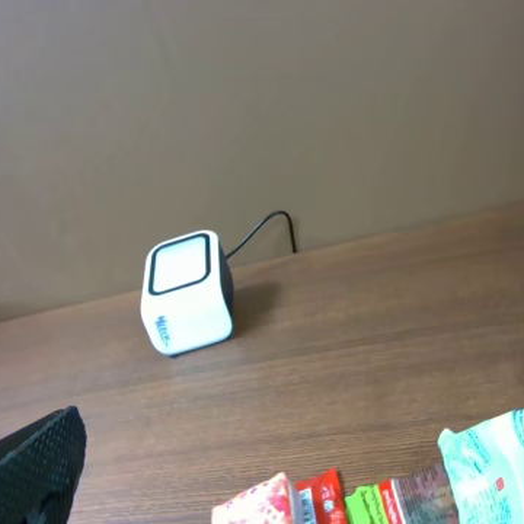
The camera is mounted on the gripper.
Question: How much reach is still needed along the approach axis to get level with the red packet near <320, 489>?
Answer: ~14.2 cm

